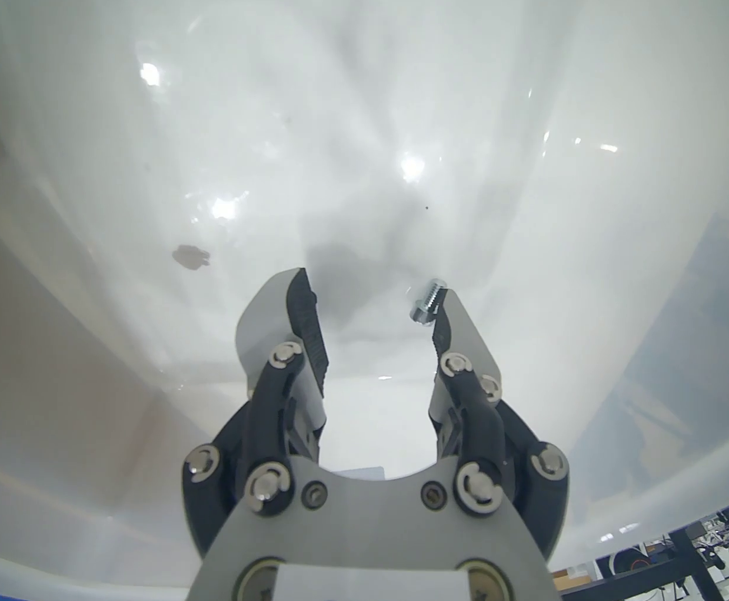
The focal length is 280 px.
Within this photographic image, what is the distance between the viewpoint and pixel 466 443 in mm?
68

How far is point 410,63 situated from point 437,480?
11.7 centimetres

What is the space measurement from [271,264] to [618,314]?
19.7cm

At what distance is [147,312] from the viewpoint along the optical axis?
13.7cm

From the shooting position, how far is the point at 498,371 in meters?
0.095

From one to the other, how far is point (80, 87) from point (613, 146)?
0.191m

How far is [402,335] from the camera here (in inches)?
6.34

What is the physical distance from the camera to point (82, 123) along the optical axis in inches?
3.45

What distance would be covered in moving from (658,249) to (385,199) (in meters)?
0.141

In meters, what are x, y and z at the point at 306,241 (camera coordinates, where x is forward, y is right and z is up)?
(0.121, -0.025, 0.025)

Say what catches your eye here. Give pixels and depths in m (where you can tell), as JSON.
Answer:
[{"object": "white tray", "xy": [110, 399]}, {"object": "small silver bolt", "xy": [425, 299], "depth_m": 0.144}]

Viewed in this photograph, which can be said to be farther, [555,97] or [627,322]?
[627,322]

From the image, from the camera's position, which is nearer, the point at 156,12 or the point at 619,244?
the point at 156,12

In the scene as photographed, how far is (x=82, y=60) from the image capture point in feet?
0.254

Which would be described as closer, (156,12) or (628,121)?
(156,12)

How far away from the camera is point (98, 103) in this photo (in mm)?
85

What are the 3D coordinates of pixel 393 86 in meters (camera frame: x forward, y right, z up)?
(0.088, 0.009, 0.069)

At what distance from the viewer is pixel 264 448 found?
67mm
